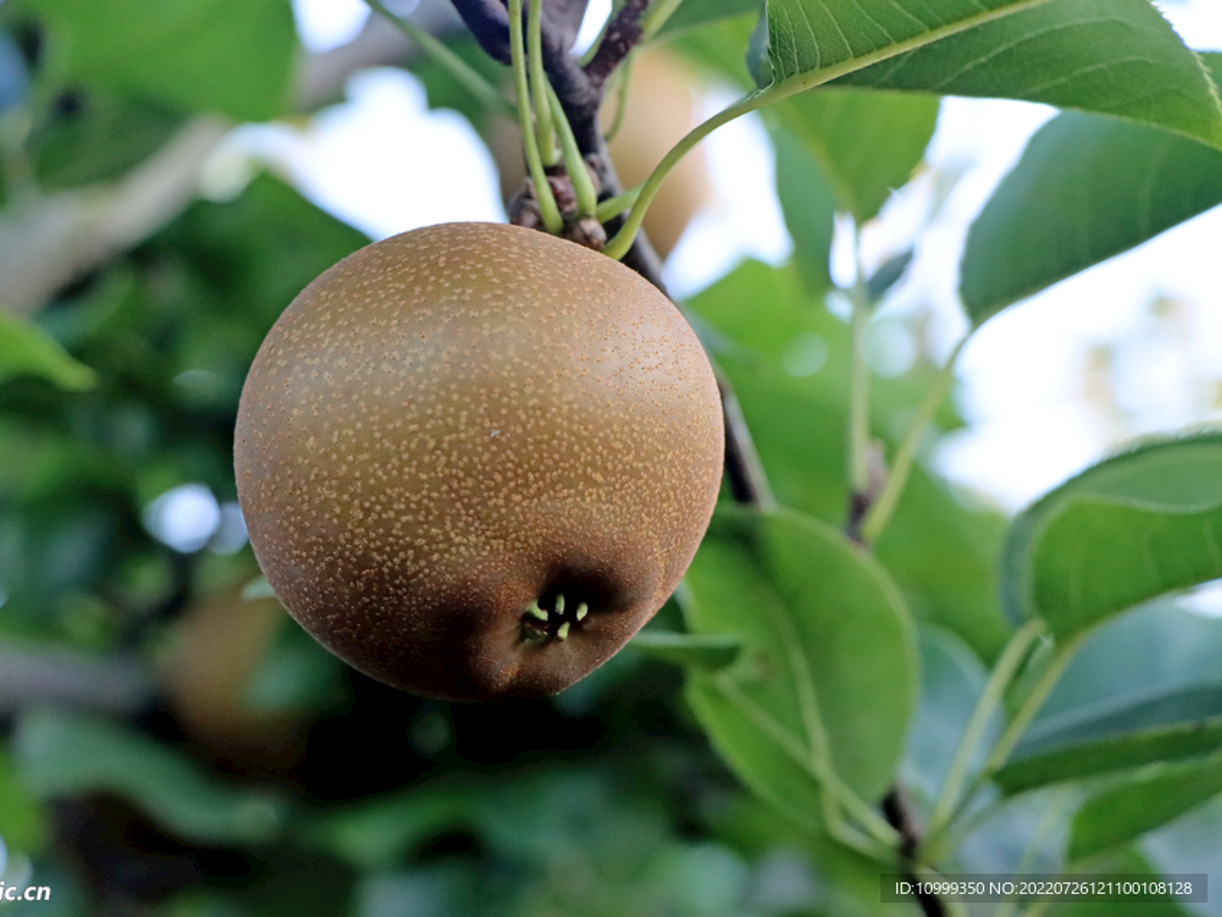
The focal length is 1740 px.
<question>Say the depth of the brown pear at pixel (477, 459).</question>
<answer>The camera is 28.8cm from the brown pear at pixel (477, 459).</answer>
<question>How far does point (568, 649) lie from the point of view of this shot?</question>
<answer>Somewhere near 32.6cm.</answer>
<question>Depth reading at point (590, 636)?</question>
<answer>Approximately 32.5cm.</answer>
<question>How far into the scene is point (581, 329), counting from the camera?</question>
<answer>The depth is 29.5cm.</answer>
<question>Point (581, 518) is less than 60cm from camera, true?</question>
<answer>yes</answer>
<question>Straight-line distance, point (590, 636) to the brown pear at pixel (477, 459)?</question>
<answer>roughly 5.4cm</answer>
